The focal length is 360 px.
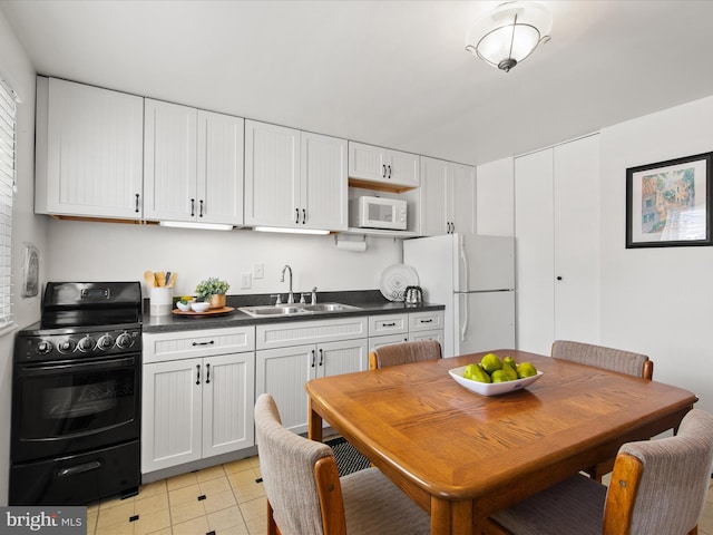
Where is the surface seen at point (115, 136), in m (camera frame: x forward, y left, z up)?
(2.22, 1.48, 0.80)

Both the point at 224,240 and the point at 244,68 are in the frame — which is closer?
the point at 244,68

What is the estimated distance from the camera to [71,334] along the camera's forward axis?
6.06ft

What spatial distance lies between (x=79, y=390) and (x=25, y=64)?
170 centimetres

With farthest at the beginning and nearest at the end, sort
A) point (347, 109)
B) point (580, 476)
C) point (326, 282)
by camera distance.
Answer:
point (326, 282), point (347, 109), point (580, 476)

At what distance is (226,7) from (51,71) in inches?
49.8

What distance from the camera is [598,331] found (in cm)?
288

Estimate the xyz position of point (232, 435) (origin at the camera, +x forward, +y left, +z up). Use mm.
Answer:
(2303, 790, -1067)

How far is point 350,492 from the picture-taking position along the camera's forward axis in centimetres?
121

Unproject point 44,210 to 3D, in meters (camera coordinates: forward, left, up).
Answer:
(2.04, 1.77, 0.32)

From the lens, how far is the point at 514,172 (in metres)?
3.55

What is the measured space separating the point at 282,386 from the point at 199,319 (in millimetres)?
706

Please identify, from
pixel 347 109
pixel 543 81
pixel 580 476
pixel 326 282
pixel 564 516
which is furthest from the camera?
pixel 326 282

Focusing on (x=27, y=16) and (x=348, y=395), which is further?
(x=27, y=16)

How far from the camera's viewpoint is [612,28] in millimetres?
1636

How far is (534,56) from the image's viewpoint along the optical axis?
73.0 inches

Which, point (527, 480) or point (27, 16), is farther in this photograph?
point (27, 16)

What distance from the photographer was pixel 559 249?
3.15 meters

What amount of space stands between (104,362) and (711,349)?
358 cm

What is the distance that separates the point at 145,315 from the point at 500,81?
270cm

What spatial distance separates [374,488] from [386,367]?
571 mm

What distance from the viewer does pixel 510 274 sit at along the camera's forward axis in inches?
136

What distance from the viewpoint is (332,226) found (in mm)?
2992
